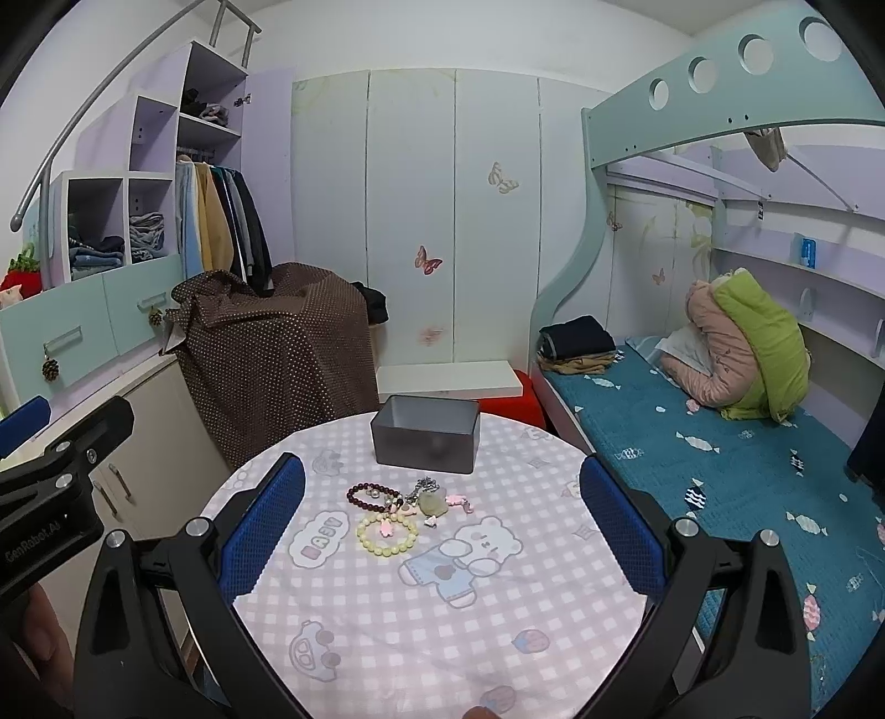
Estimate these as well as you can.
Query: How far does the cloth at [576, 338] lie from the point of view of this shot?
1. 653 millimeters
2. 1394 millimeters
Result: 2
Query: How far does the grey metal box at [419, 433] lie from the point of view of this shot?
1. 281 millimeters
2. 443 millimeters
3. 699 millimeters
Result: 2
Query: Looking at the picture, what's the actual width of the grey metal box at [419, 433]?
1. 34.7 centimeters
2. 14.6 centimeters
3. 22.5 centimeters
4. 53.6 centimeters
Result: 2
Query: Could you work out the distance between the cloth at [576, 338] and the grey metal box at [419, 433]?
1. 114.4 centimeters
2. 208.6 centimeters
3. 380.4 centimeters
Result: 1
